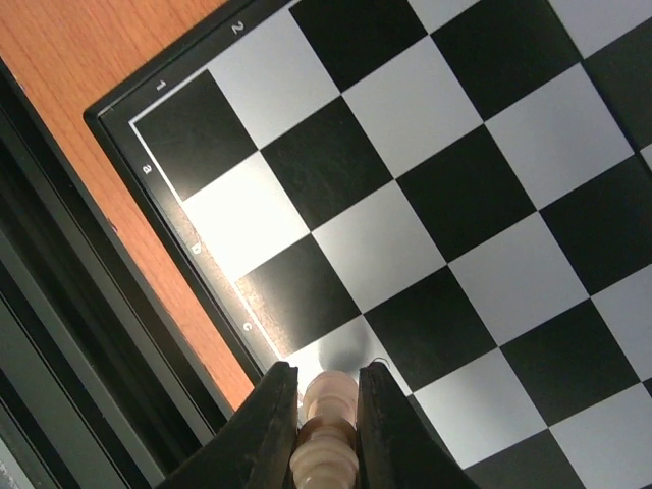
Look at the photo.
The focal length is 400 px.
- Give me the range from the camera to the spot at pixel (128, 95). A rough figure will do. Use a full sentence.
- Seen from the camera, the spot at pixel (128, 95) lies at a depth of 13 cm.
- Which of the spot at pixel (111, 176) and the spot at pixel (605, 39) is at the greater distance from the camera? Use a full sentence.
- Of the two, the spot at pixel (111, 176) and the spot at pixel (605, 39), the farther is the spot at pixel (111, 176).
- Is the spot at pixel (142, 35) nearer the camera than the spot at pixel (326, 445), or is it the reverse? Use a full sentence.
- Looking at the spot at pixel (142, 35) and the spot at pixel (326, 445), the camera sits closer to the spot at pixel (326, 445).
- For this image, determine the depth of the spot at pixel (85, 350). A rough figure will do. Use a full sentence.
- The estimated depth of the spot at pixel (85, 350) from the camera is 17 cm.
